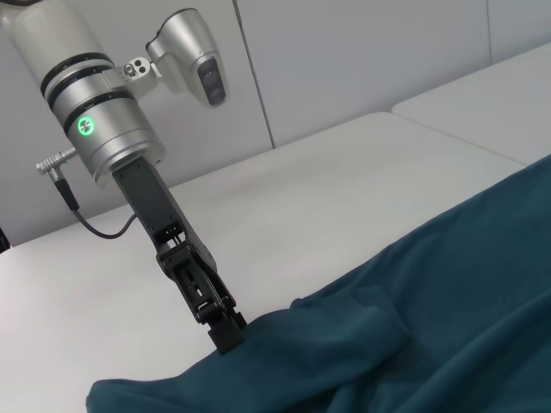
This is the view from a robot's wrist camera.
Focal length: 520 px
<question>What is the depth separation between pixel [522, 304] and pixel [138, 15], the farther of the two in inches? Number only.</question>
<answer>10.5</answer>
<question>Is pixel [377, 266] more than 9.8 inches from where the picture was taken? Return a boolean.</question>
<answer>true</answer>
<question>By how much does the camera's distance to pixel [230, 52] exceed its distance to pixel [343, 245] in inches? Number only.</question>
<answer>7.8</answer>
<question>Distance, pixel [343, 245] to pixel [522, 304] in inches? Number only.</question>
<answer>6.8</answer>
